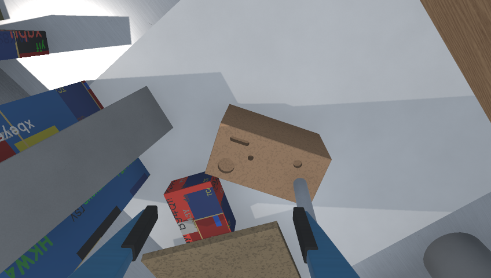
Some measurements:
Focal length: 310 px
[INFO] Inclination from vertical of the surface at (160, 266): 74°
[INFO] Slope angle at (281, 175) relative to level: 0°
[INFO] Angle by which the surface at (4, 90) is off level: 90°
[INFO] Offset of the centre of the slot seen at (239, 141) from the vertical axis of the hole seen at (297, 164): 5.1 cm
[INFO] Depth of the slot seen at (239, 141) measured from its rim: 0.6 cm
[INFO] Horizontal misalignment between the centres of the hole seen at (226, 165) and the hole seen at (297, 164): 5.9 cm
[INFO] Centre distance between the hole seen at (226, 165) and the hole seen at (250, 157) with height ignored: 2.2 cm
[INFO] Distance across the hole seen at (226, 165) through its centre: 1.4 cm
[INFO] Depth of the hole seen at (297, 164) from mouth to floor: 0.4 cm
